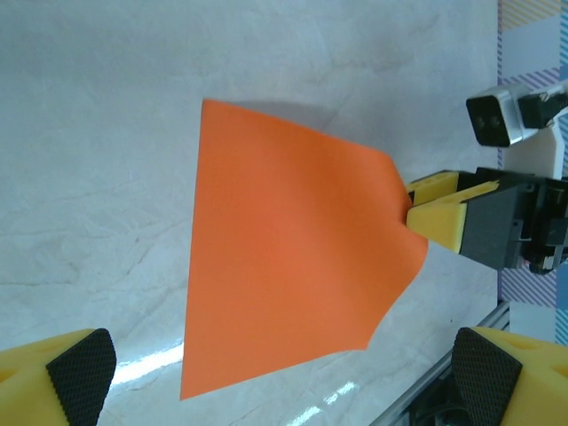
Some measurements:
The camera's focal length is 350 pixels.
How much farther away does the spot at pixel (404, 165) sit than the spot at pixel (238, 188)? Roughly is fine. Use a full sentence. Relative to the camera, the spot at pixel (404, 165) is deeper than the spot at pixel (238, 188) by 153 mm.
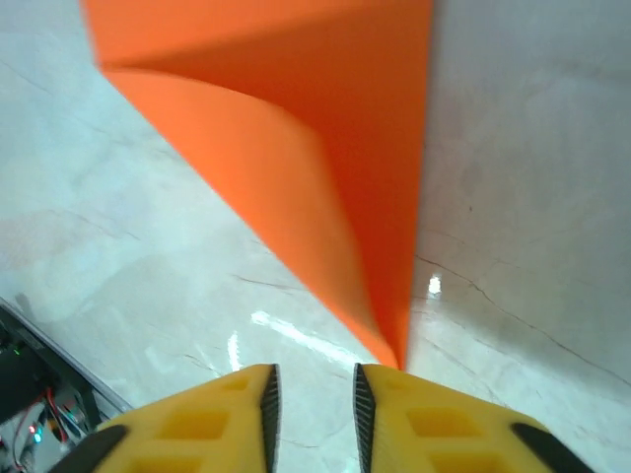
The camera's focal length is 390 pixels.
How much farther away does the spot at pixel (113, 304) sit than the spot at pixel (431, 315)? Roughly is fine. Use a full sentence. Relative to the camera, the spot at pixel (113, 304) is deeper than the spot at pixel (431, 315) by 128 mm.
